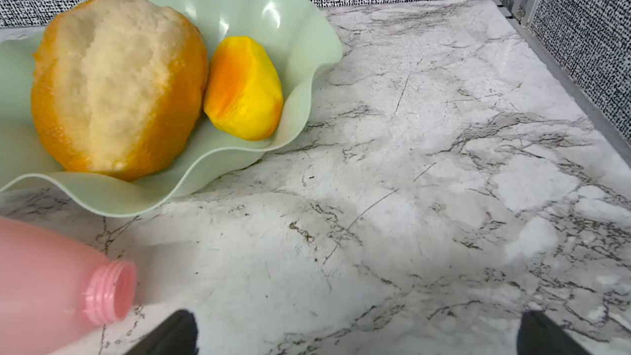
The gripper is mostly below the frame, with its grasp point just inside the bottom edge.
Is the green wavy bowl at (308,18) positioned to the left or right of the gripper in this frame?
left

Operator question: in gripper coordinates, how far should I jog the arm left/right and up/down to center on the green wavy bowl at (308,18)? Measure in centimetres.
left: 4.3, then up: 5.3

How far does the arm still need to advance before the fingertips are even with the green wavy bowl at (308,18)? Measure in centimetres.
21.1

